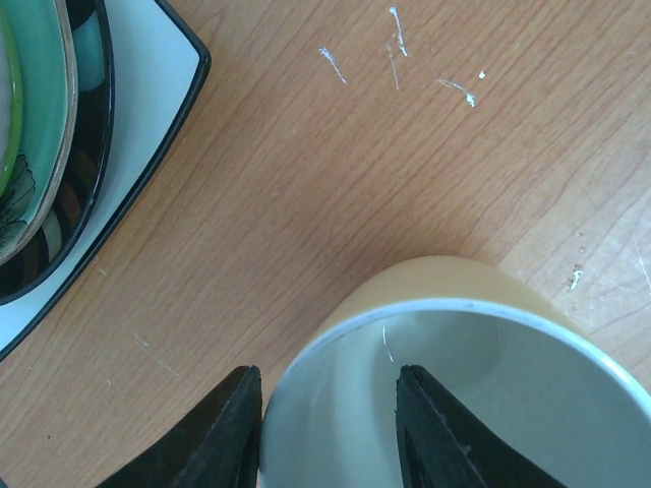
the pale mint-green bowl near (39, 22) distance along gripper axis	9.9 cm
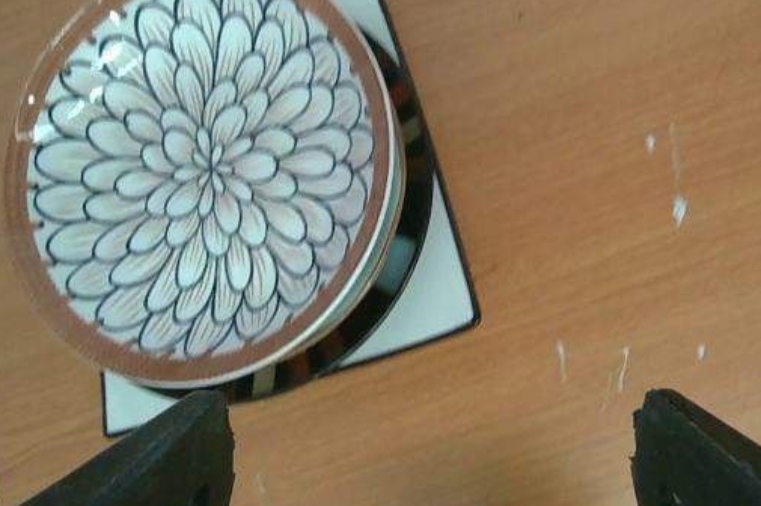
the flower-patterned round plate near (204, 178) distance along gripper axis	20.6 cm
